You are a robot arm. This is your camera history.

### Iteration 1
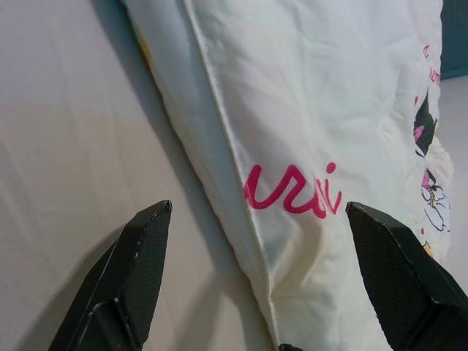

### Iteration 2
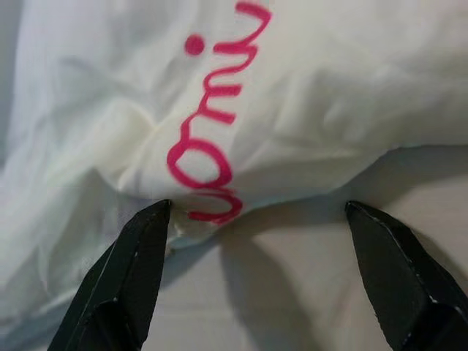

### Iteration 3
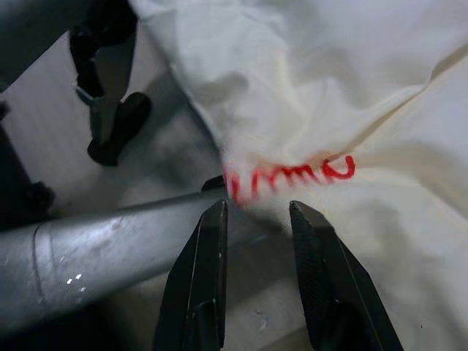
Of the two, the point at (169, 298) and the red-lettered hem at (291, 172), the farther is the red-lettered hem at (291, 172).
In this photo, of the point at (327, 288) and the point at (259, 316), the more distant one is the point at (259, 316).
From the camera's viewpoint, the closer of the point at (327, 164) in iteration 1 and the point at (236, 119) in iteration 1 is the point at (236, 119) in iteration 1.
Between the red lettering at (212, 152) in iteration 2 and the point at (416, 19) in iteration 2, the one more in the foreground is the point at (416, 19) in iteration 2.
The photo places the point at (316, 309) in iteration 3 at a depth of 79mm.
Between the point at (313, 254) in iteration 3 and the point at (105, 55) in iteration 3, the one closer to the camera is the point at (313, 254) in iteration 3.
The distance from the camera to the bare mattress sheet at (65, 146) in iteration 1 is 100mm.
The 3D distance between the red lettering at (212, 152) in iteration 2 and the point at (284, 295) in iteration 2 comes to 65mm.
